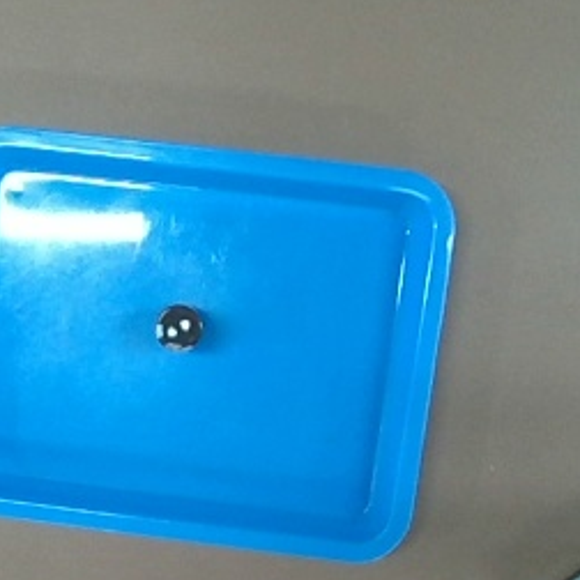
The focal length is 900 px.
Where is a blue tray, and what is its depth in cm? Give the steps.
Pixel: (275, 436)
Edges: (165, 536), (211, 150)
Size in the image = √((211 - 165)² + (536 - 150)²) = 389 px
True size ≈ 26.3 cm
Depth = focal length × true size / size in the image = 900 × 26.3 / 389 = 60.8 cm
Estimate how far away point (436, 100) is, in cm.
60.1
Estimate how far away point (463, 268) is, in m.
0.614
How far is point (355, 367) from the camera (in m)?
0.625
